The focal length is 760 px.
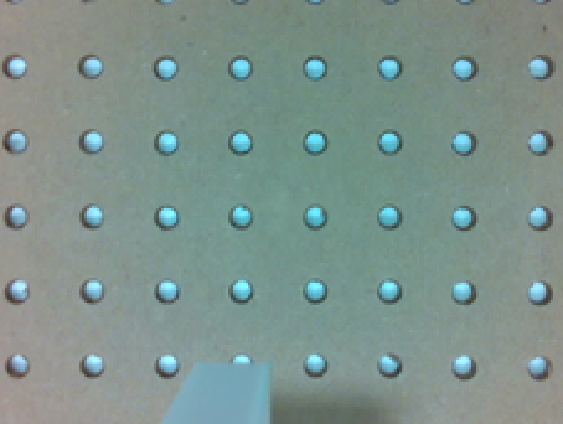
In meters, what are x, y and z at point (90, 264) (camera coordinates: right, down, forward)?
(-0.061, 0.017, 0.248)

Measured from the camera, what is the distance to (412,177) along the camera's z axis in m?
0.243

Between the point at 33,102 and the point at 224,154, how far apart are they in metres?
0.063

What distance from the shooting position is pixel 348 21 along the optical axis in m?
0.241

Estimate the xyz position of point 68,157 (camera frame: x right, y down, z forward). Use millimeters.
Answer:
(-68, -18, 247)

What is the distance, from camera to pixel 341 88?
0.794ft

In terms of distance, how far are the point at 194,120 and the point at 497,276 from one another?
0.109m

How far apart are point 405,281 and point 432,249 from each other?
0.045 feet

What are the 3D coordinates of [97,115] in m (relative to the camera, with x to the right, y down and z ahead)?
(-0.059, -0.031, 0.246)

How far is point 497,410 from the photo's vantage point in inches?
9.68

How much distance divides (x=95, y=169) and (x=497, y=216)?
0.130m

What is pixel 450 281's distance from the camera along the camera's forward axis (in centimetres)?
24.4

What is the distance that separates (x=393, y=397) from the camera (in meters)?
0.247

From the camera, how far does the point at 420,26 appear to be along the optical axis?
0.240 m

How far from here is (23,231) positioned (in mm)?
249

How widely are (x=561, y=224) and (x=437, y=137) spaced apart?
4.9 cm

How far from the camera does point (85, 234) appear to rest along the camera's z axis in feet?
0.813

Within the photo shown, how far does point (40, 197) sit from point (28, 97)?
3.2 centimetres
